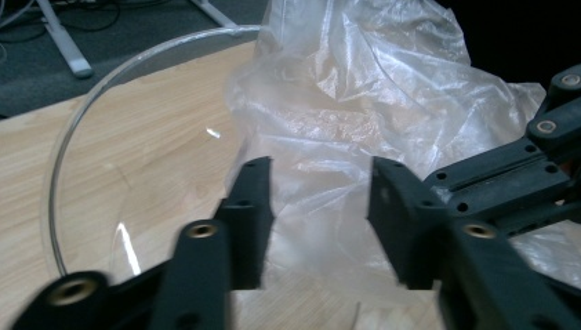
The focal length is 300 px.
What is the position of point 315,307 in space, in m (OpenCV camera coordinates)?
(0.019, 0.107, 0.225)

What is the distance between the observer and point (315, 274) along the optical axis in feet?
0.777

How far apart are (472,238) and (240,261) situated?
0.055 meters

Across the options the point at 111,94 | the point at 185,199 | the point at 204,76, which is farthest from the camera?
the point at 204,76

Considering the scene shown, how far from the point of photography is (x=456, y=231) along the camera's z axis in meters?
0.069

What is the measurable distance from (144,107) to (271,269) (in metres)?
0.222

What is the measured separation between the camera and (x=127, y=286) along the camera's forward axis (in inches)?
2.40

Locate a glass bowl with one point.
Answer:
(75,129)

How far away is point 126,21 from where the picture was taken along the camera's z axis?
1529mm

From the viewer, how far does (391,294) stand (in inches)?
9.31

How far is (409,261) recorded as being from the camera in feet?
0.253

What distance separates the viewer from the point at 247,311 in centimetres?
21.7

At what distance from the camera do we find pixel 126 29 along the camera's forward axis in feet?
4.870

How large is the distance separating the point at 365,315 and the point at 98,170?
25.8 cm

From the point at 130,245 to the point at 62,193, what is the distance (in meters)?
0.079

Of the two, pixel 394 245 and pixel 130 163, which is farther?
pixel 130 163

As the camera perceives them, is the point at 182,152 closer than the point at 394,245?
No

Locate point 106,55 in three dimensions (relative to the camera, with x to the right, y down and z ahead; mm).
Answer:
(-831, -494, 1341)
